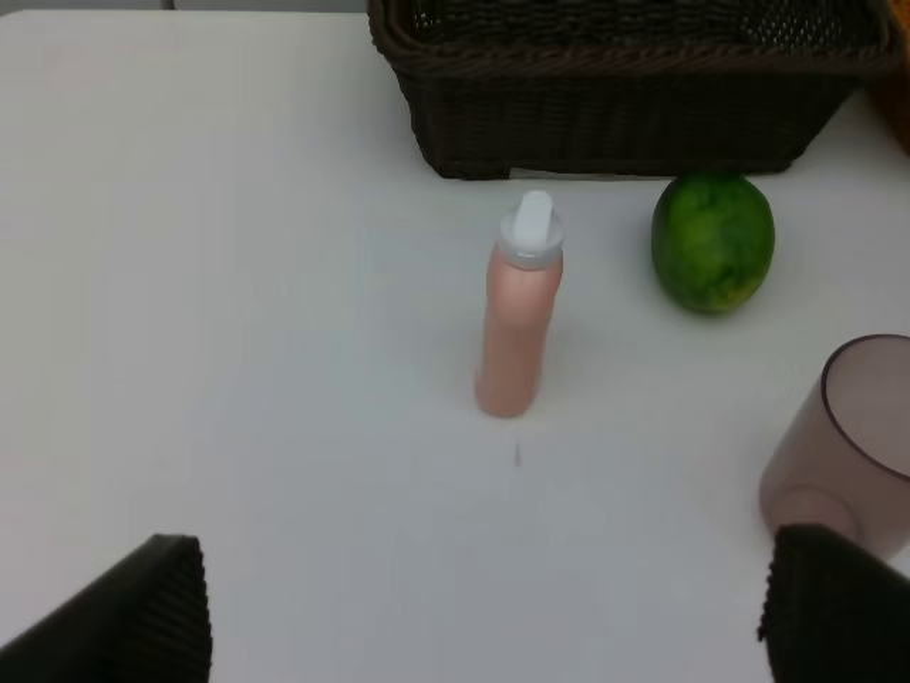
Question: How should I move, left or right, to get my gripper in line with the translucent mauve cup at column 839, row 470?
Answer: right

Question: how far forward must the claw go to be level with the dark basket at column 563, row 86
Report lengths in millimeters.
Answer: 385 millimeters

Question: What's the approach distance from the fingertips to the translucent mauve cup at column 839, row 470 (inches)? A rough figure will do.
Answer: 7 inches

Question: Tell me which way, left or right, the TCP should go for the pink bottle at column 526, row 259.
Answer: right

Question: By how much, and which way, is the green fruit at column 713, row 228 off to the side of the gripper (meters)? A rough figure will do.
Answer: right 0.13 meters

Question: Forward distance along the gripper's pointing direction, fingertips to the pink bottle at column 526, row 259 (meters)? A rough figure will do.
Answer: 0.23 meters

